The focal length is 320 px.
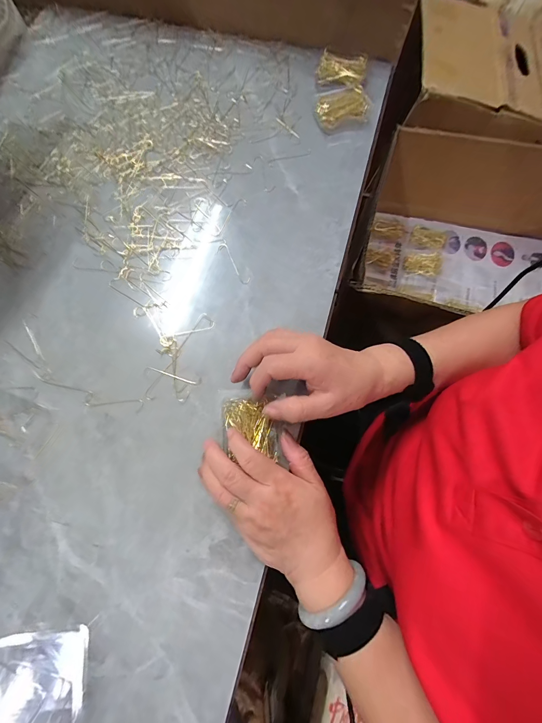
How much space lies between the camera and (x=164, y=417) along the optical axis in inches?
13.04

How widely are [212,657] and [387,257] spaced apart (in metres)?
0.69

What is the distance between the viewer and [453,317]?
454 mm

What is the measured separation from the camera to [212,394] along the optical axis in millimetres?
338

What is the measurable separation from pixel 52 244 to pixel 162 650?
45.4 centimetres

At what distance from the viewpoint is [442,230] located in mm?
698

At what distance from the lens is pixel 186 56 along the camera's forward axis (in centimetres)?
50.6

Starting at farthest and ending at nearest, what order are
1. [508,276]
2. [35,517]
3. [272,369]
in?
[508,276] > [35,517] > [272,369]

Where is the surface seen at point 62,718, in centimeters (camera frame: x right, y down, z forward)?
(-17.2, 29.4, 26.0)

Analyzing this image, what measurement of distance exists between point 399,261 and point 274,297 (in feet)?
1.43

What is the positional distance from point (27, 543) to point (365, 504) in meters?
0.36

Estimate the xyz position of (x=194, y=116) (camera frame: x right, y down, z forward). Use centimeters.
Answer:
(-11.2, -36.0, 46.4)

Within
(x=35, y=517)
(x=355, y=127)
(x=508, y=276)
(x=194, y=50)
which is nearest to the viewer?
(x=35, y=517)

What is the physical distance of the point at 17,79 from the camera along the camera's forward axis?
1.622 ft

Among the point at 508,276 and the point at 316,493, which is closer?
the point at 316,493

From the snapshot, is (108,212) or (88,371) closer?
(88,371)

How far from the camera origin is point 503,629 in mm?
177

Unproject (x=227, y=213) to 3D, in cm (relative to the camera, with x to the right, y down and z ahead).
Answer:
(-5.7, -19.3, 41.2)

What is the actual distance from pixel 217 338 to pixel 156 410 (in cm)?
10.1

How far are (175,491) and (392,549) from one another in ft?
0.68

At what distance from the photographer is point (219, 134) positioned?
452 mm

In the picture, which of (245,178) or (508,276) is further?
(508,276)

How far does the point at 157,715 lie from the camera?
0.861 ft
